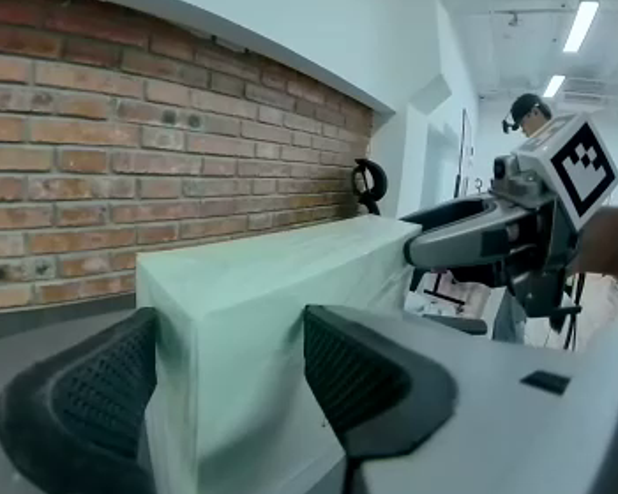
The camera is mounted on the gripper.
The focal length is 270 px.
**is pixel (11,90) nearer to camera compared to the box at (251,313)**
No.

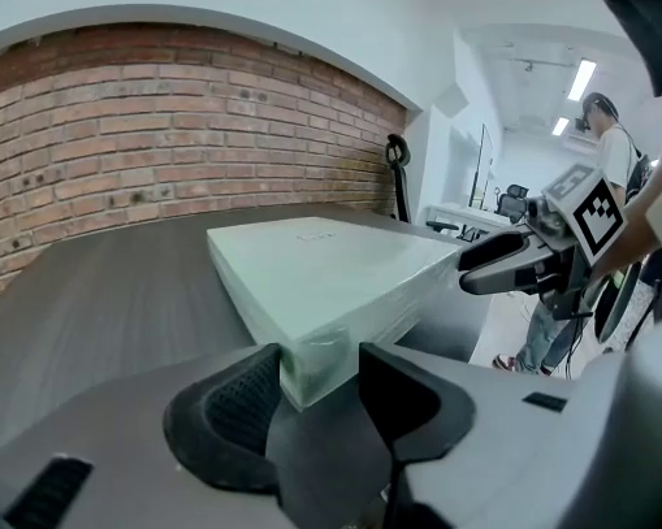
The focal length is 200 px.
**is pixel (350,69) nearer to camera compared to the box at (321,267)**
No.

